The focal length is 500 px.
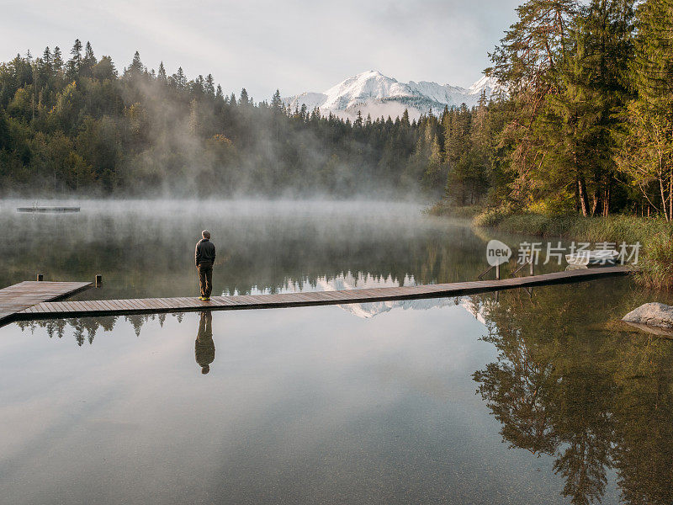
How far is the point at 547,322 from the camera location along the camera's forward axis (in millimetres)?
10523

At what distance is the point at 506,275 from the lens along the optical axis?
17.5 meters

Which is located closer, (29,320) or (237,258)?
(29,320)

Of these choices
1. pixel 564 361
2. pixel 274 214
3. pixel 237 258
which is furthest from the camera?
pixel 274 214

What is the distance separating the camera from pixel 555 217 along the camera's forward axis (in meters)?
33.0

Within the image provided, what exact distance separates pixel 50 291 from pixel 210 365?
25.1 feet

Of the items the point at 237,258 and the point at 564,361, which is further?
the point at 237,258

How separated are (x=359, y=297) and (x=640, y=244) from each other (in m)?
15.5

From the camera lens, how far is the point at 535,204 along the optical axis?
34875 mm

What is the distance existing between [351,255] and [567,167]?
14679mm

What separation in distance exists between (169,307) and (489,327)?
6803mm

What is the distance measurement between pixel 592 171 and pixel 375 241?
13.3 metres

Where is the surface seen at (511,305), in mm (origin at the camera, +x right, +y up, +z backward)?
(4295, -1294, -12422)

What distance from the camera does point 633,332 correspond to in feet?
31.9

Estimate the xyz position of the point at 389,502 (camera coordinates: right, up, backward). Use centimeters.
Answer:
(43, -207, -417)

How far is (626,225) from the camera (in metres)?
24.7

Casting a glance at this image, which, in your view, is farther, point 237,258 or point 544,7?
point 544,7

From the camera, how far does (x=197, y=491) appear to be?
4289 millimetres

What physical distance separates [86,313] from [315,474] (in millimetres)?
7965

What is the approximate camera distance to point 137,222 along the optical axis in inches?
1800

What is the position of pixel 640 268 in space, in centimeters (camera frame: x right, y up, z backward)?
(900, -46, -1495)

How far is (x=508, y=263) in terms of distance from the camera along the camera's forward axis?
20953 mm

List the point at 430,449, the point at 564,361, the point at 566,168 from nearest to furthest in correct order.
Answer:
the point at 430,449 < the point at 564,361 < the point at 566,168
